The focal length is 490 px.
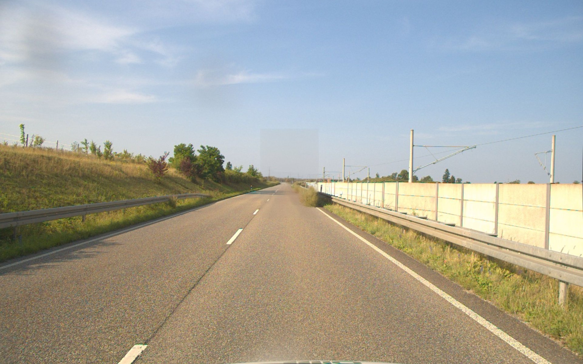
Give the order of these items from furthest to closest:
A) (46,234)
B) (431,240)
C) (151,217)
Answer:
(151,217)
(46,234)
(431,240)

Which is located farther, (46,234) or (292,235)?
(292,235)

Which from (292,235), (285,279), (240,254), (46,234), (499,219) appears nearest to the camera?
(285,279)

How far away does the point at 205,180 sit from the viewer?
70141 millimetres

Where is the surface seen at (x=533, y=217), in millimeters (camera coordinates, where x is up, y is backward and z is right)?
(-1672, -22586, 10901)

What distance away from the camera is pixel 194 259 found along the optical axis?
32.4 ft

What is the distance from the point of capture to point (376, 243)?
12.7 metres

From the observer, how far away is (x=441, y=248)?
34.0 feet

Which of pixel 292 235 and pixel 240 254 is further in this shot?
pixel 292 235

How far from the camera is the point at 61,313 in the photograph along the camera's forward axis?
5.71 m

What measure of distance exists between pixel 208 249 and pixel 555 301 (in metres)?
7.53

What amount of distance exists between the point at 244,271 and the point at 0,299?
12.1 ft

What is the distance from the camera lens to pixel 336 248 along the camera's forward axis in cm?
1170

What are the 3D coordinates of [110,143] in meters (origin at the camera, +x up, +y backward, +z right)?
(3.86, -56.45, -21.33)

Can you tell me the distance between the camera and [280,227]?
1727cm

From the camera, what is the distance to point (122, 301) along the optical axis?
6395 millimetres

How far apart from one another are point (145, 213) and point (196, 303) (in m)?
16.6

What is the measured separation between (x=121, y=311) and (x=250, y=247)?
6141 millimetres

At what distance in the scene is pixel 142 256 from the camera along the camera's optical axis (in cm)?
1020

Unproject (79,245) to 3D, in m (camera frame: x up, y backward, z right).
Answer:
(-1.55, -11.87, -5.24)

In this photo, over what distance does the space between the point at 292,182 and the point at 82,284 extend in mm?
23430

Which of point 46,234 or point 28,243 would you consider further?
point 46,234

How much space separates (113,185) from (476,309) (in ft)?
95.9
